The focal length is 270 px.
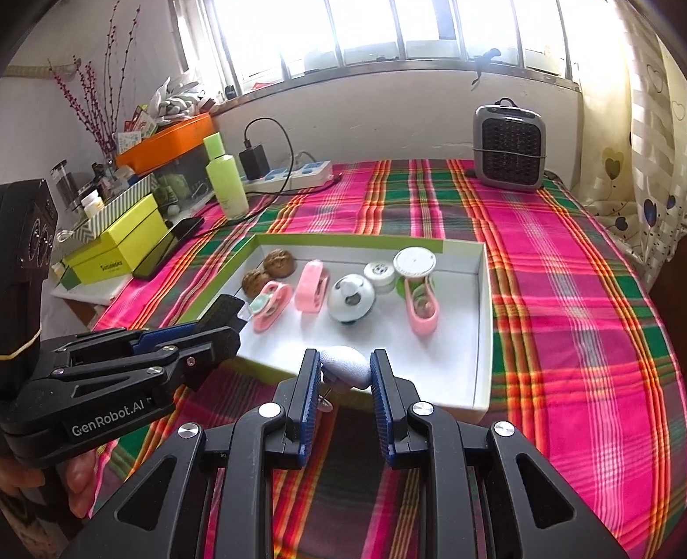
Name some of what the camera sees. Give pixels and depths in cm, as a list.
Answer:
- yellow box (120, 245): 36.7 cm
- small grey heater (509, 149): 30.8 cm

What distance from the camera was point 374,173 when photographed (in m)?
0.471

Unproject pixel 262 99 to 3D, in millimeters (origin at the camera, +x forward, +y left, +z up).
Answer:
(549, 203, 457)

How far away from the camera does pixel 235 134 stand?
0.620m

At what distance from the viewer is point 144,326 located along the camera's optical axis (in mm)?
269

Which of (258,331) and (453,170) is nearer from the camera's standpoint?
(258,331)

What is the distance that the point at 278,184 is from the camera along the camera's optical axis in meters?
0.478

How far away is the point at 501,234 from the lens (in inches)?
10.55

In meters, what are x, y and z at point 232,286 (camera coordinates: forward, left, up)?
(0.267, 0.116, -0.006)

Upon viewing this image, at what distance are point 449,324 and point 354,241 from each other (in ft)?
0.383

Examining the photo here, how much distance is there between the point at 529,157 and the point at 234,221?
486 millimetres

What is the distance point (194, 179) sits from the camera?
0.584 metres

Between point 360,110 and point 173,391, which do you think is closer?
point 173,391

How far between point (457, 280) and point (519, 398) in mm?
119

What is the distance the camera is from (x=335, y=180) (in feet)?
1.522

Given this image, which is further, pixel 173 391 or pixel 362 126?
pixel 362 126

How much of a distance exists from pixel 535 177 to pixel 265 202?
459 millimetres

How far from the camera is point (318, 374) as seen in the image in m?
0.107
